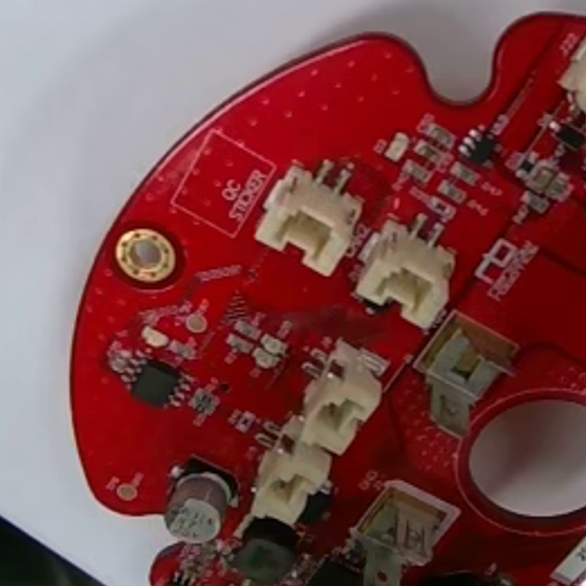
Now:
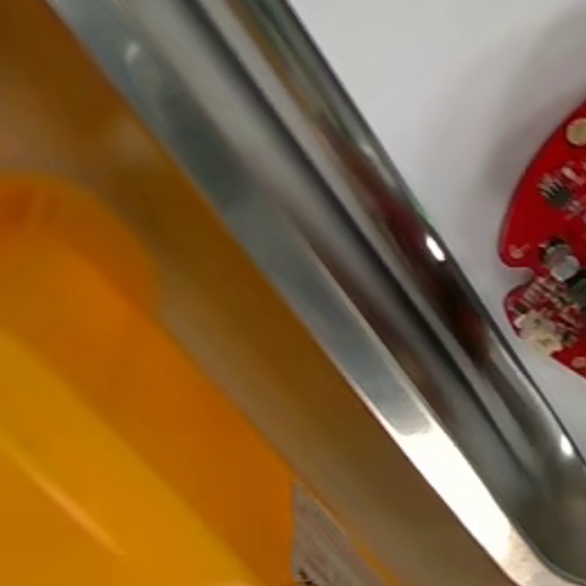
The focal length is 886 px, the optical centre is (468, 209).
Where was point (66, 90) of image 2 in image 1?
out of view
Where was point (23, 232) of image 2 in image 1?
out of view
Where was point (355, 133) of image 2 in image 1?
out of view
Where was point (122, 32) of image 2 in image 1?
out of view
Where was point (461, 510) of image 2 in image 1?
out of view
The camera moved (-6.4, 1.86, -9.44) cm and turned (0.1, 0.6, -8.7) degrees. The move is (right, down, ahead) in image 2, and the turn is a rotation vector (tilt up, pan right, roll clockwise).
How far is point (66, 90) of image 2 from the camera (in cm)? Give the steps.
Same point in image 1: out of view, so can't triangulate
Depth ~ 18.1 cm
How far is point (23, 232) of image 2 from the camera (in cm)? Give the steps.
Same point in image 1: out of view, so can't triangulate
Depth ~ 15.8 cm
